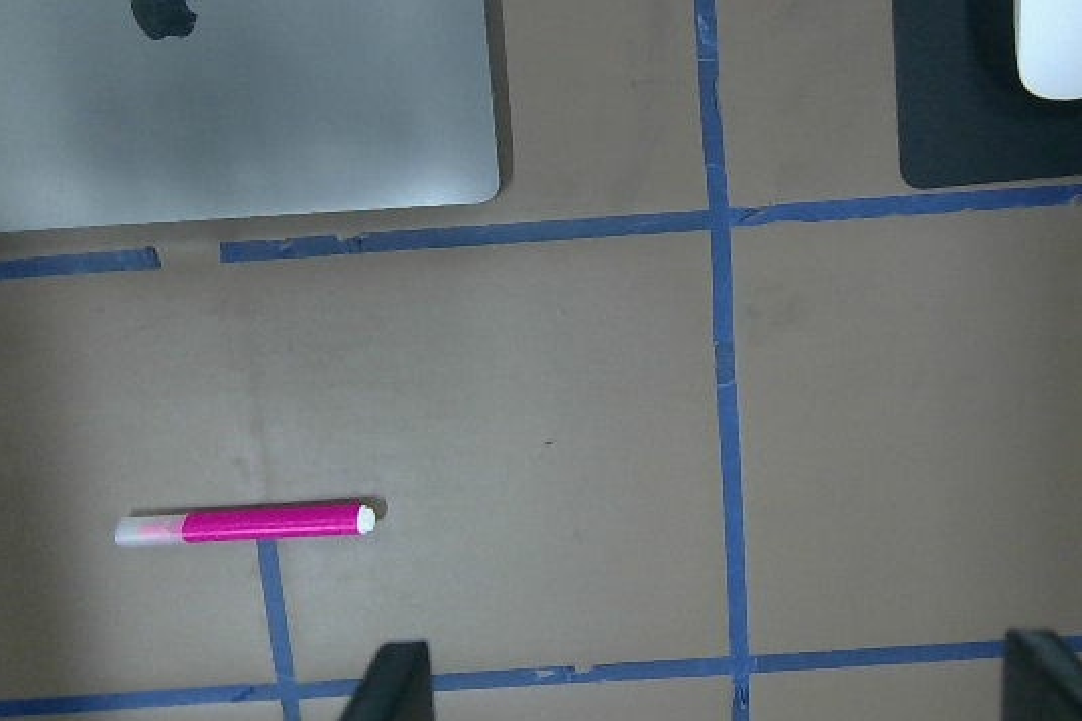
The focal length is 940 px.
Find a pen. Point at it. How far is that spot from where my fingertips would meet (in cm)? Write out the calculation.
Where the fingertips would meet: at (711, 657), depth ≈ 16.0 cm
Pen: at (245, 524), depth ≈ 48.6 cm
Ahead = object depth − fingertip depth = 48.6 − 16.0 = 32.6 cm
Right of the fingertips ≈ -21.7 cm
Down from the fingertips ≈ 4.8 cm
Total distance = √(ahead² + right² + down²) = √(32.6² + (-21.7)² + 4.8²) = 39.5 cm
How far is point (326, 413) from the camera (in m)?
0.48
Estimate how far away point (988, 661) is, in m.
0.51
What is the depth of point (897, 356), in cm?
47.7
